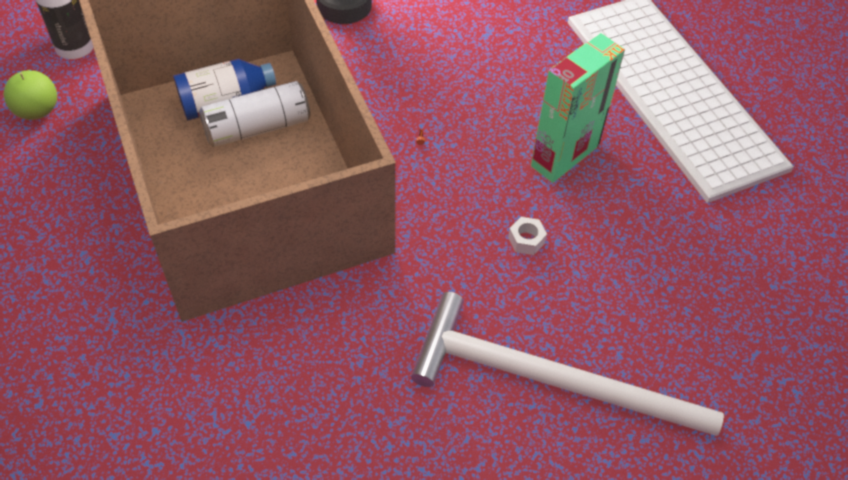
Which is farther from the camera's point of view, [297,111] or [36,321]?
[297,111]

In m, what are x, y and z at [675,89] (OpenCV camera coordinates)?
(0.341, -0.204, 1.277)

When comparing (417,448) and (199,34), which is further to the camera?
(199,34)

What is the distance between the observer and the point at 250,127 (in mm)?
1192

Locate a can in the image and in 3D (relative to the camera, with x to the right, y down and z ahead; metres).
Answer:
(254, 114), at (-0.214, -0.158, 1.187)

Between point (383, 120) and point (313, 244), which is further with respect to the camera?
point (383, 120)

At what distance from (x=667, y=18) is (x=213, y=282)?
0.78 m

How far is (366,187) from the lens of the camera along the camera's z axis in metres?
1.01

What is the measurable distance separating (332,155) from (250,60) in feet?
0.68

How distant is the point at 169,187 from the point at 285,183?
0.471 feet

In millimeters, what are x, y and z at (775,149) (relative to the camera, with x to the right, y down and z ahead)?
(457, -118, 1224)

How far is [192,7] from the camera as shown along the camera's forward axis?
119.6cm

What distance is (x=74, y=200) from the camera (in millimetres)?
1163

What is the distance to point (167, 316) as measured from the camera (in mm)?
1072

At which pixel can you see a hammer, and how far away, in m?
(547, 372), 1.018 m

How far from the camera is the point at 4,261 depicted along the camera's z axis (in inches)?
43.66

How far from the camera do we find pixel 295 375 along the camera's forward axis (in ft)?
3.39

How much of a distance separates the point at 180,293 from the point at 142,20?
0.38 metres

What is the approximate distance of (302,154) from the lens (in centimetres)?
121.2
